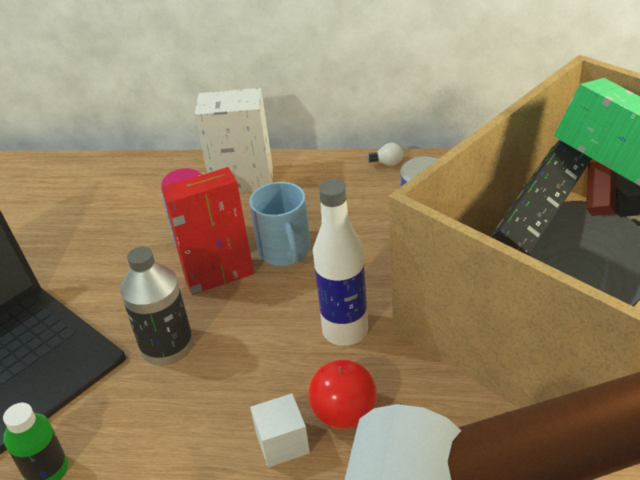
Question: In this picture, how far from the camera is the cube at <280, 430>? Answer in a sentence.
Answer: Looking through the camera, the cube at <280, 430> is about 896 mm away.

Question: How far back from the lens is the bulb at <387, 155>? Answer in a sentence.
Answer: The camera sees the bulb at <387, 155> at a depth of 1310 mm.

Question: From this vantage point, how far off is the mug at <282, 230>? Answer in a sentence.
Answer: The camera's distance to the mug at <282, 230> comes out to 1130 mm.

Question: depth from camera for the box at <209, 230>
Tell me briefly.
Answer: The box at <209, 230> is at a depth of 1086 mm.

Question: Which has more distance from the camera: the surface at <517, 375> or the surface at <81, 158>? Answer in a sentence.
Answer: Ranking the surface at <81, 158> and the surface at <517, 375> by depth, the farther comes out as the surface at <81, 158>.

